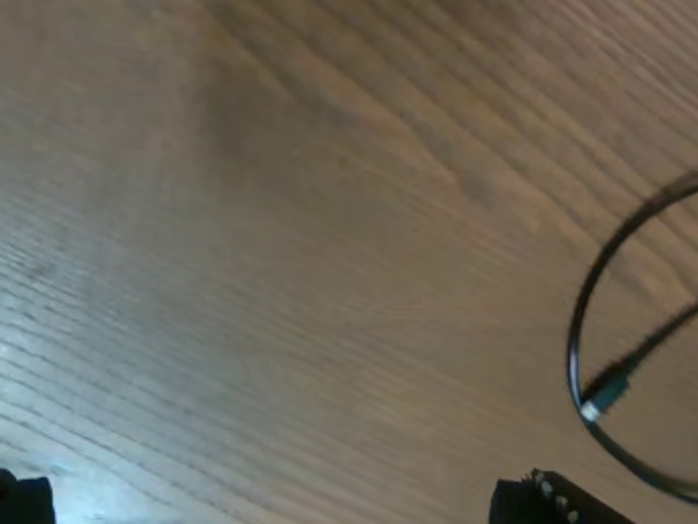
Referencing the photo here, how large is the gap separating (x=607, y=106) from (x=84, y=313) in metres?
0.249

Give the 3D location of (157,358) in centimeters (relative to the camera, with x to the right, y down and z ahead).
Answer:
(-8.1, 4.0, 26.9)

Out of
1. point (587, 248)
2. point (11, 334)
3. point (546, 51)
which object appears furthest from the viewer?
point (587, 248)

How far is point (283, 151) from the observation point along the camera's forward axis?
27.3 cm

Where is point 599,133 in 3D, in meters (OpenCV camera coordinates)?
(0.113, -0.059, 0.317)

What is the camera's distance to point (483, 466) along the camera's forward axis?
0.325m

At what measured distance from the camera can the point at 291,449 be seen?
293 millimetres

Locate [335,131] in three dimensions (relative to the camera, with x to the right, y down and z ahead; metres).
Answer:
(-0.006, -0.055, 0.279)

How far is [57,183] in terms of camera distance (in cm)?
24.7

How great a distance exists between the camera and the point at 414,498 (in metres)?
0.316

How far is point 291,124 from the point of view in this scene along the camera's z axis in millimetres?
273

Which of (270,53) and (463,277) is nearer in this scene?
(270,53)

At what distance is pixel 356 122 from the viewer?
28.1 cm

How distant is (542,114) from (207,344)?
0.180m

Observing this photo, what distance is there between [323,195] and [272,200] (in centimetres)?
2.2

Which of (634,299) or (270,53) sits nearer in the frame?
(270,53)

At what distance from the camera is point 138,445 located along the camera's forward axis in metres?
0.272

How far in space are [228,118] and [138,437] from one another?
13.9 cm

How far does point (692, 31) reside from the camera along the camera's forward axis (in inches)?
12.78

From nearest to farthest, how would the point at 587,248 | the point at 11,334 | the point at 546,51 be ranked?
the point at 11,334 < the point at 546,51 < the point at 587,248

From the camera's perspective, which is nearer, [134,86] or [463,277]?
[134,86]

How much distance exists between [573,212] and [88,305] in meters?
0.221

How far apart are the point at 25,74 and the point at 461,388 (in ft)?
0.757
